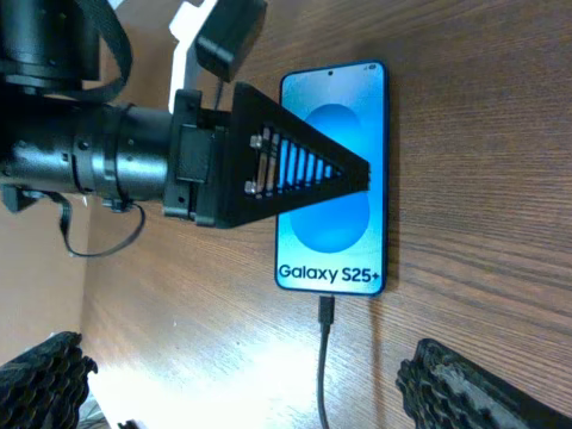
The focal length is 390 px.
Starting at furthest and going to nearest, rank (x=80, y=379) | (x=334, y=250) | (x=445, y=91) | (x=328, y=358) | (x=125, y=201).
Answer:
1. (x=328, y=358)
2. (x=334, y=250)
3. (x=445, y=91)
4. (x=125, y=201)
5. (x=80, y=379)

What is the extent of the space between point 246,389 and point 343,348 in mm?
133

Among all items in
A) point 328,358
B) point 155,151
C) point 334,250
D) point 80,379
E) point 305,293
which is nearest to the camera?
point 80,379

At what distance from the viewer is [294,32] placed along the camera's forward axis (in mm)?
349

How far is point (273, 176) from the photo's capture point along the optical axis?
0.197 meters

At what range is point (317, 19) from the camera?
1.080 feet

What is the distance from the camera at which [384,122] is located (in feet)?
0.859

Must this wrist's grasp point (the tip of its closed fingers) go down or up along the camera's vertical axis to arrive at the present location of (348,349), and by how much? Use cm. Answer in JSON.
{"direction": "down", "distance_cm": 6.1}

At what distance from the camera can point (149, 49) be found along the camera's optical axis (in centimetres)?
63.1

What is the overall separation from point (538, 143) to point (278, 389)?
0.260m

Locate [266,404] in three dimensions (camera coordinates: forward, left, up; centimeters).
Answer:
(34.1, 1.8, -16.8)

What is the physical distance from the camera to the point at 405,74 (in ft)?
0.860

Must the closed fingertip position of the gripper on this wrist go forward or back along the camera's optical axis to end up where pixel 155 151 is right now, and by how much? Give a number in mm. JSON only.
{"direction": "forward", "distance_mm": 99}

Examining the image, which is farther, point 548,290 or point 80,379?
point 548,290

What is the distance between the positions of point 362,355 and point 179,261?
0.291 meters

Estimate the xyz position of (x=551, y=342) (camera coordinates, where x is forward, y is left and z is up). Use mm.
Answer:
(193, -124, -60)

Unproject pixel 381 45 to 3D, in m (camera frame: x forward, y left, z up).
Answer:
(0.278, -0.067, 0.119)

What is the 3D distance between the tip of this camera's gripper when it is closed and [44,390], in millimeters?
45

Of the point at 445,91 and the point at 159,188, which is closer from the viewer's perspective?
the point at 159,188

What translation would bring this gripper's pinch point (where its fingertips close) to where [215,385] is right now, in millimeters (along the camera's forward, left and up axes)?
(310, 66, -147)

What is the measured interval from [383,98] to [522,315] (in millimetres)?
150

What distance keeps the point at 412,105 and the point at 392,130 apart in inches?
0.78

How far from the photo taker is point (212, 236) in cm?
43.1

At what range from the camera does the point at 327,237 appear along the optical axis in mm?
275

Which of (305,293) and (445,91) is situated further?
(305,293)

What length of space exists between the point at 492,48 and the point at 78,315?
36.18 inches

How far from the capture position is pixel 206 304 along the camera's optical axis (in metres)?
0.429
